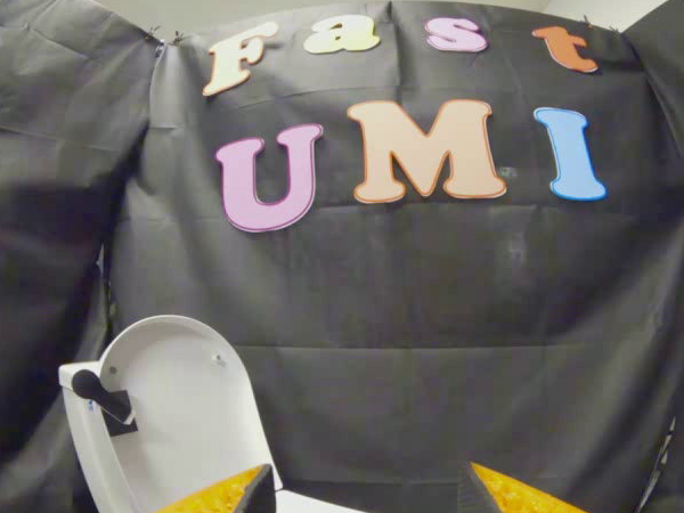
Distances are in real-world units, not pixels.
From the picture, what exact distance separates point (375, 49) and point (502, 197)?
0.59 m

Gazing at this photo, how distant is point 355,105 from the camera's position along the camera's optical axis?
860mm

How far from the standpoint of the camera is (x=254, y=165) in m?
0.93

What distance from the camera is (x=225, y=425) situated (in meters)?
0.60

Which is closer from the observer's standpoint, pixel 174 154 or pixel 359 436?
pixel 359 436

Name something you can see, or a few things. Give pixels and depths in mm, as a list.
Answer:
- toilet lid (195, 405): 562 mm
- black cloth wall (434, 358): 768 mm

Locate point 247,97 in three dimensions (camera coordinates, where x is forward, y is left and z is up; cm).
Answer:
(95.6, 27.0, 53.2)

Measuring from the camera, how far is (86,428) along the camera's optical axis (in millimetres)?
387

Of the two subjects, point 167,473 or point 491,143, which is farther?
point 491,143

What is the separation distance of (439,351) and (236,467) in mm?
510

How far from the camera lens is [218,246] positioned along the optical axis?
0.94 meters

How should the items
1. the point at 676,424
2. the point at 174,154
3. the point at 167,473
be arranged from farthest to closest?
the point at 174,154 > the point at 676,424 > the point at 167,473

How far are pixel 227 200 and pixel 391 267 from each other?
46.8cm

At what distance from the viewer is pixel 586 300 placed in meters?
0.72

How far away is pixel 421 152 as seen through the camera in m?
0.81

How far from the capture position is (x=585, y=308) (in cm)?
72.1

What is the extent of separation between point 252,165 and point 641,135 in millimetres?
1045

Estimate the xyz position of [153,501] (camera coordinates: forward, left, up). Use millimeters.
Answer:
(377, 292, -381)
